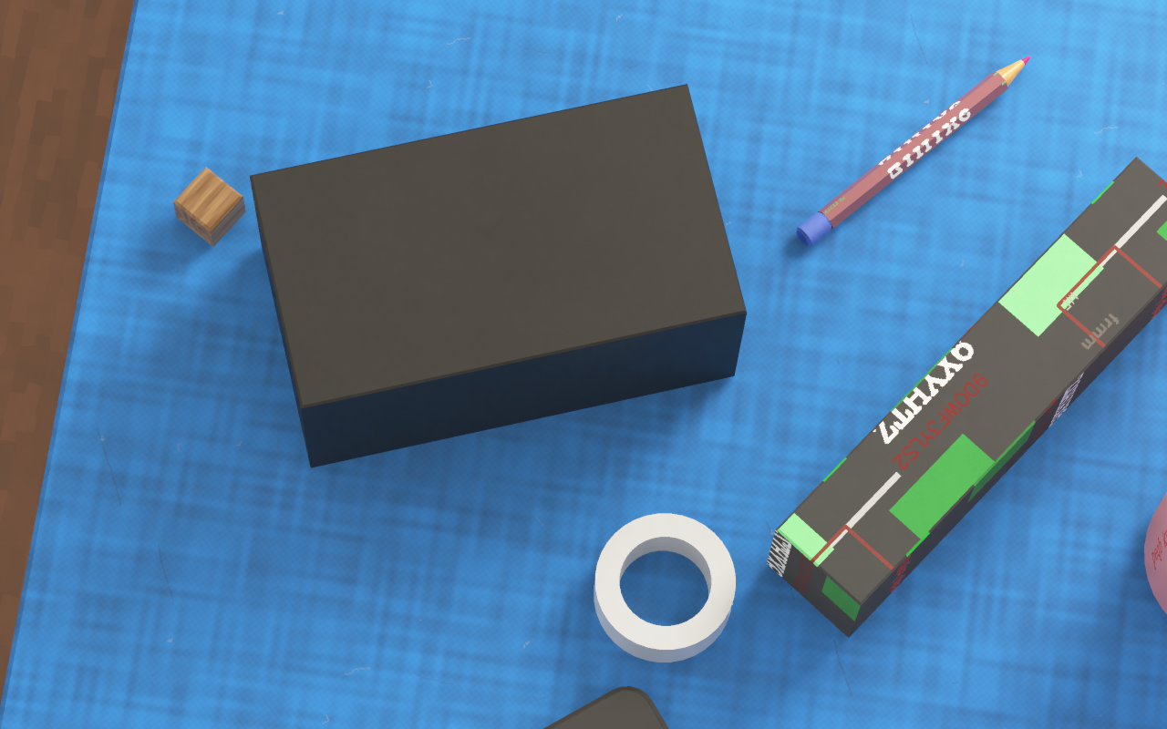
Checking: how far is the box @ (980, 405) from my camera right now?
I'd say 1.33 m.
Calculate the distance from the block @ (209, 207) to the surface at (928, 543).
Looks like 0.28 m.
So how far is the surface at (769, 190) from the box @ (980, 405)?
The distance is about 0.13 m.
How far back from the lens is the block @ (209, 207)?
Somewhere near 1.37 m.
Checking: how far is the surface at (296, 199) from my camera right now?
1.32 m or so.
How far from the camera would you say the surface at (669, 287) is?
I'd estimate 1.31 m.
